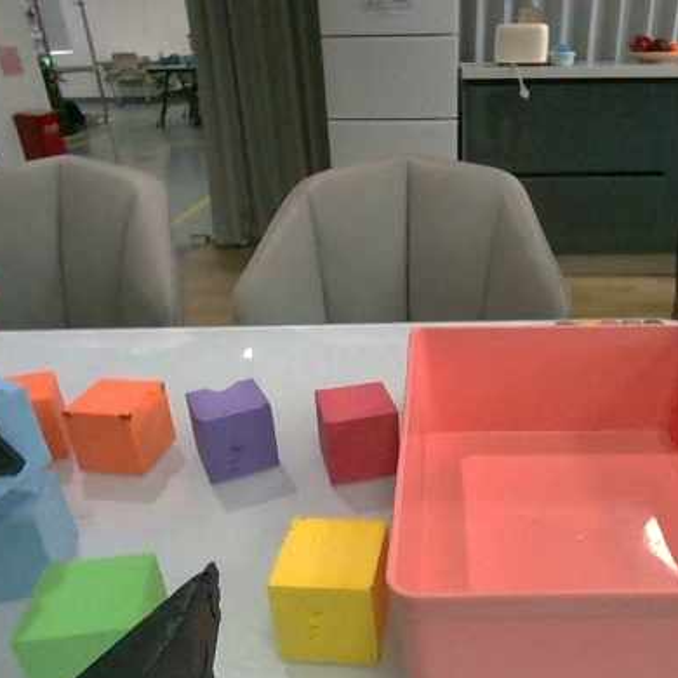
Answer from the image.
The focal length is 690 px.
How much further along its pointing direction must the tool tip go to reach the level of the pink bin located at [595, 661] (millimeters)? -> 163
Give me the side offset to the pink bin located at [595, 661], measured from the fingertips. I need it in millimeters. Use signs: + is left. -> -78
